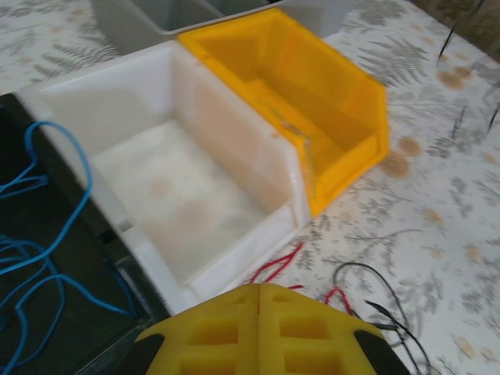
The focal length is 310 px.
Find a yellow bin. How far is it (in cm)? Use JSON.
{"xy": [318, 99], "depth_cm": 31.5}
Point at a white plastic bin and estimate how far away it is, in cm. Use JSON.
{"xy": [198, 189], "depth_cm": 26.6}
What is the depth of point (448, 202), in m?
0.313
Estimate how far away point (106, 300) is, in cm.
20.6
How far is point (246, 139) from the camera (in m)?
0.230
